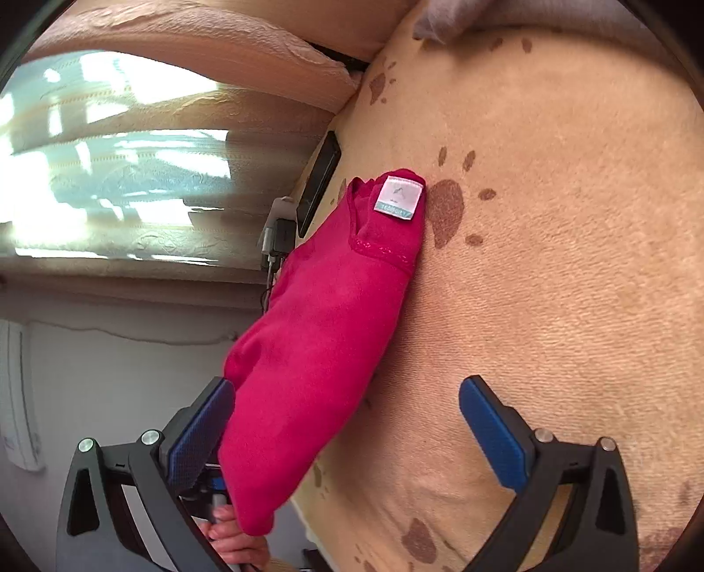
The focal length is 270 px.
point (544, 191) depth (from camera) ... 8 cm
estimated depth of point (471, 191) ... 12 cm
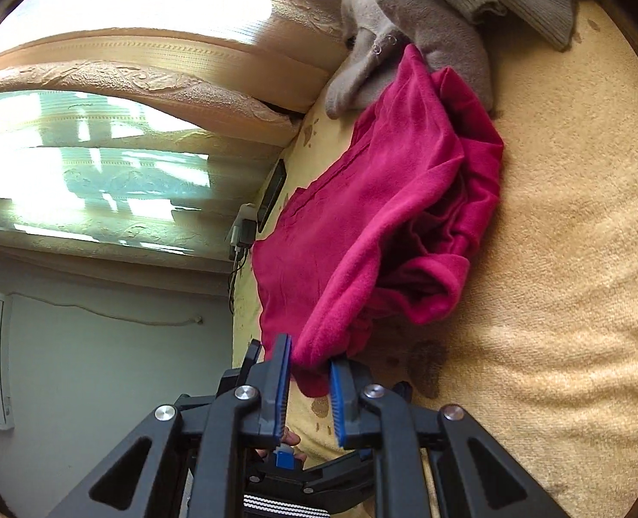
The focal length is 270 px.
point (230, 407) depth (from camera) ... 7 cm
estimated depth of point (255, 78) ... 34 cm
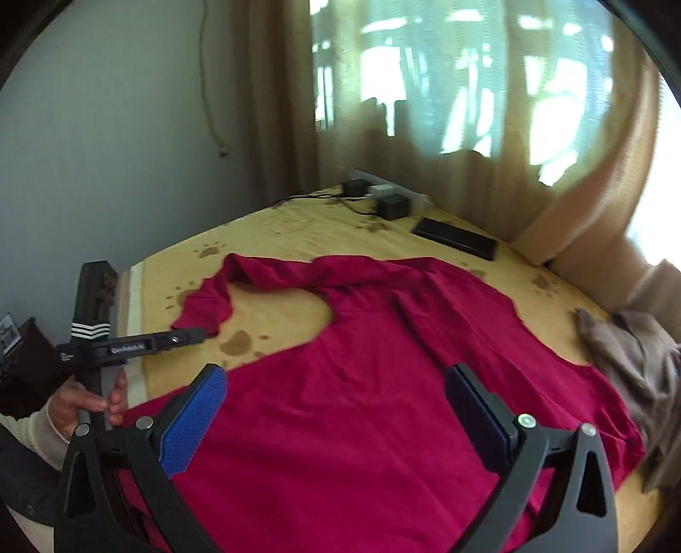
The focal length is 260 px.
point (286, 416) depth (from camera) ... 21 cm
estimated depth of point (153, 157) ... 77 cm
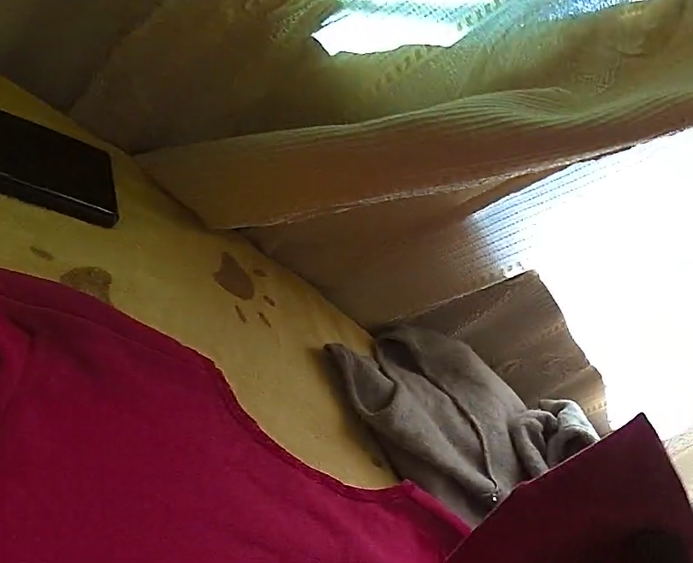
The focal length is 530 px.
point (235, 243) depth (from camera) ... 40 cm
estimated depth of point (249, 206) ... 35 cm
